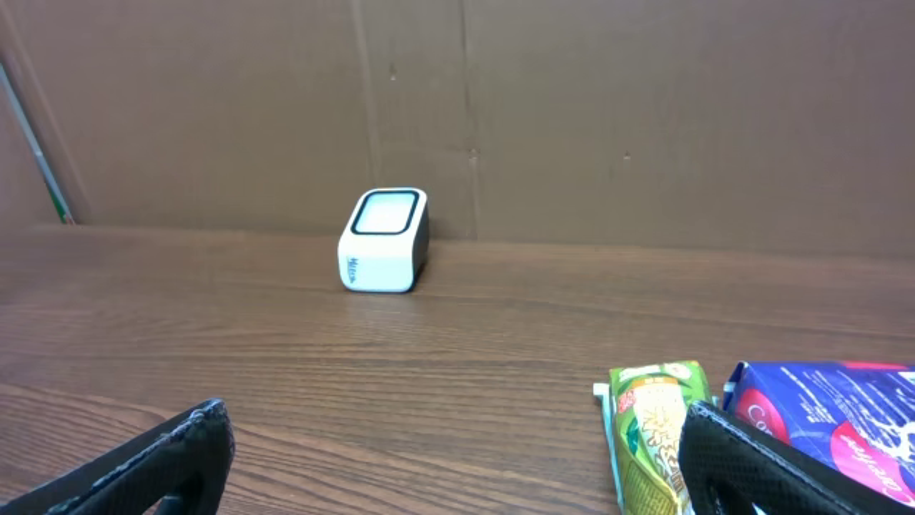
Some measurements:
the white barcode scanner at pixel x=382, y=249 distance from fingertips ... 43.9 cm
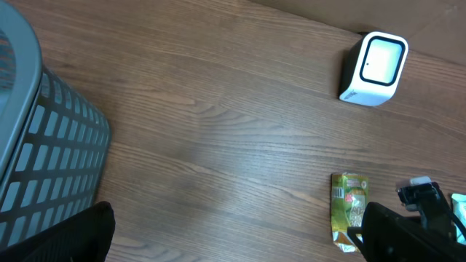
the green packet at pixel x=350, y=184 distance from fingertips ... 42.6 cm
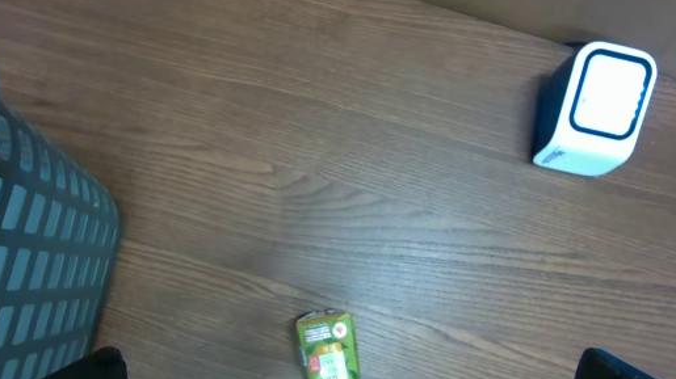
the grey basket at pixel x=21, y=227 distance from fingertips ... 25.1 cm
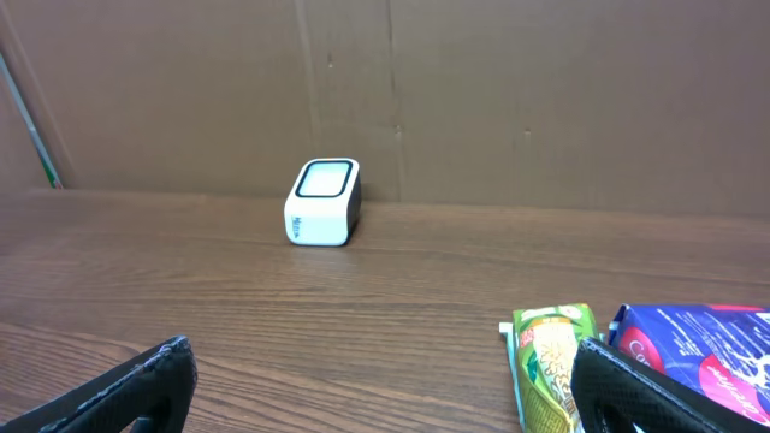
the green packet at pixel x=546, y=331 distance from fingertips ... 20.0 cm
